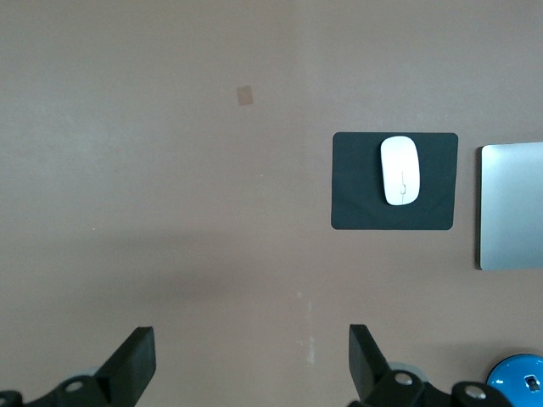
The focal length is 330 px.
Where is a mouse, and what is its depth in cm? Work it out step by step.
Location: (399, 148)
Edges: (397, 135), (404, 205)
Apparent span = √((404 − 397)² + (205 − 135)²) = 70 px
Physical span ≈ 11.4 cm
Distance = focal length × physical span ÷ apparent span = 330 × 11.4 ÷ 70 = 53.7 cm
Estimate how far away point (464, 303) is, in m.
0.575
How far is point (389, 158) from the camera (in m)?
0.531
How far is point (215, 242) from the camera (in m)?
0.569
